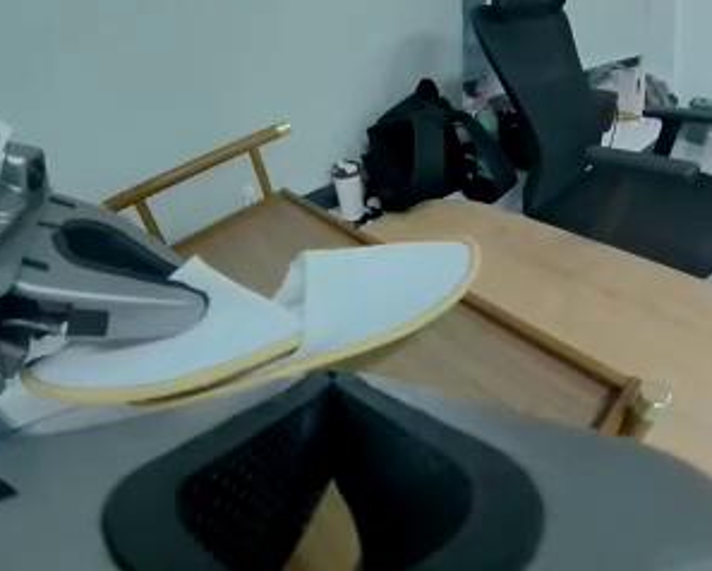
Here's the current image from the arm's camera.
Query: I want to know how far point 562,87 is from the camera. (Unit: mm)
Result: 922
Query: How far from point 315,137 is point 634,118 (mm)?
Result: 1729
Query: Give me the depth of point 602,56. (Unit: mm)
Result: 1522
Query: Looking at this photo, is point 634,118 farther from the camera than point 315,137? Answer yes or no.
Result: yes
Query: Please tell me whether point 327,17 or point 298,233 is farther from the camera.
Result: point 327,17
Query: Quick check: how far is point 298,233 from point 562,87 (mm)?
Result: 946
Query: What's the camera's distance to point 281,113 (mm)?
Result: 929
